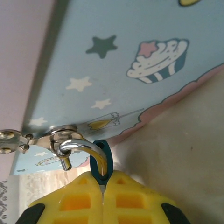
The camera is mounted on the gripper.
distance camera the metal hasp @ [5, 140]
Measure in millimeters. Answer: In camera coordinates, the metal hasp @ [5, 140] has a depth of 70 mm.
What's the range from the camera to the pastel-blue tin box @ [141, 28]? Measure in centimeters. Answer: The estimated depth of the pastel-blue tin box @ [141, 28] from the camera is 4.3 cm.
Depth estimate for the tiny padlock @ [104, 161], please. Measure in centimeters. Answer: From the viewpoint of this photo, the tiny padlock @ [104, 161] is 8.3 cm away.
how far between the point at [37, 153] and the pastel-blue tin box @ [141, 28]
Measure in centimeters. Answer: The straight-line distance between the point at [37, 153] and the pastel-blue tin box @ [141, 28] is 8.2 cm.
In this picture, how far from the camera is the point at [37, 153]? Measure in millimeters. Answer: Measured from the camera, the point at [37, 153] is 96 mm away.
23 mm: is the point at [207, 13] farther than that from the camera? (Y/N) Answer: Y
